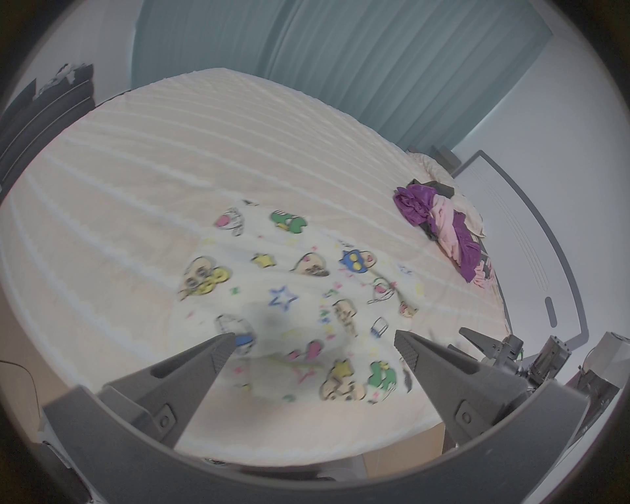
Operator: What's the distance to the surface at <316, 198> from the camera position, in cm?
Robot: 32.1 cm
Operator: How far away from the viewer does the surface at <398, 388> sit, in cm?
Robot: 18.5 cm
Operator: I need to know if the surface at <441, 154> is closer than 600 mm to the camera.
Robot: No
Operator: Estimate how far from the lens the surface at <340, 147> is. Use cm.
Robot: 51.9 cm
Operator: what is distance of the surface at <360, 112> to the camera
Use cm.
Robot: 112.4 cm
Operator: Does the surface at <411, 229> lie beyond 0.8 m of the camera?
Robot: No
